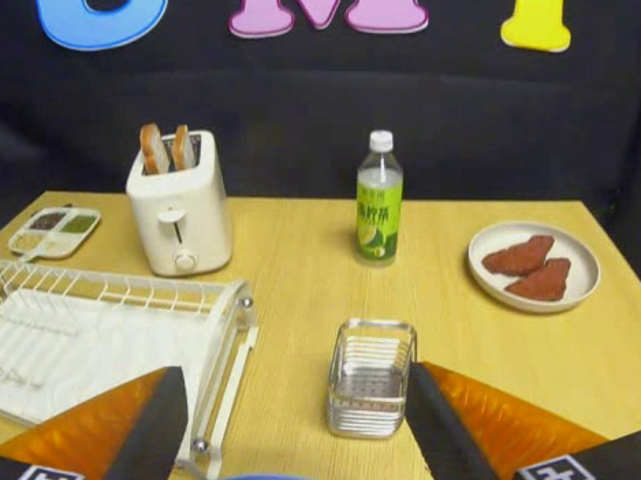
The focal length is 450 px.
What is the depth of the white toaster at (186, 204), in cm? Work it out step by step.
True span ≈ 12.6 cm
Endpoints: (133, 215), (226, 196)
Span in the image = √((226 − 133)² + (215 − 196)²) = 95 px
Depth = focal length × true span ÷ span in the image = 450 × 12.6 ÷ 95 = 59.7 cm
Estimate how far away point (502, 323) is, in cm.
47.7
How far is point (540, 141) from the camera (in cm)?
81.0
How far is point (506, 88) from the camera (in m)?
0.76
